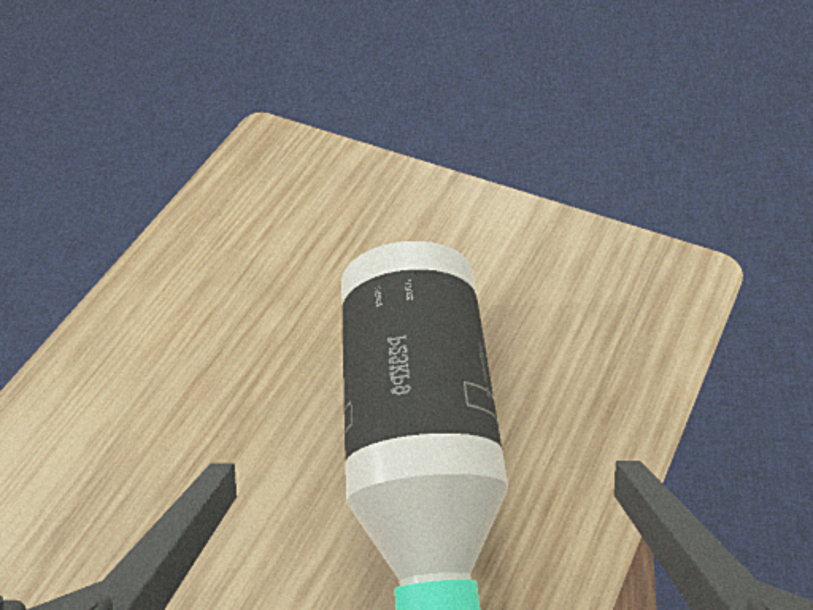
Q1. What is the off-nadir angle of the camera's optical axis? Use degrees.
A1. 32°

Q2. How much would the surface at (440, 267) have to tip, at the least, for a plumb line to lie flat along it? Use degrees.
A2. 54°

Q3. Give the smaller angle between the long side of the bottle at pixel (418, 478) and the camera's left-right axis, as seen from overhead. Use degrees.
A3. 86°

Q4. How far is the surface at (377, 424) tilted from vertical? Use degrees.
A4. 67°

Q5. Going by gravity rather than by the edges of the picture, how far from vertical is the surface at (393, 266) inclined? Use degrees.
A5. 88°

